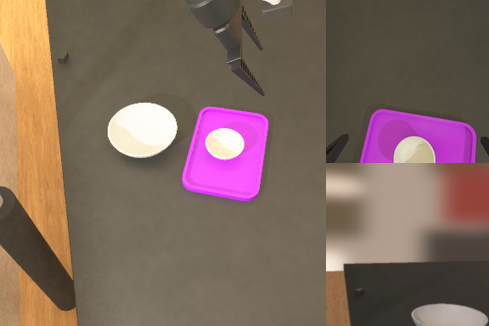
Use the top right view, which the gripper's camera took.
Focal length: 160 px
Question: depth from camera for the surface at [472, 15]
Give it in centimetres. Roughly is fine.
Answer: Roughly 44 centimetres.

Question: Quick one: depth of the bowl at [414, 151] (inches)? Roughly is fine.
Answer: Roughly 14 inches.

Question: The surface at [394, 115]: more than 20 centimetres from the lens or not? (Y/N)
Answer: Y.

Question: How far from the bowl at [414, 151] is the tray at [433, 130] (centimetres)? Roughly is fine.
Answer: Roughly 6 centimetres.

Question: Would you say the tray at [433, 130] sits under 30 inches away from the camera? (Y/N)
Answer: Y.

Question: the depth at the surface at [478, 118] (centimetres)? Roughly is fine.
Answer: Roughly 36 centimetres.

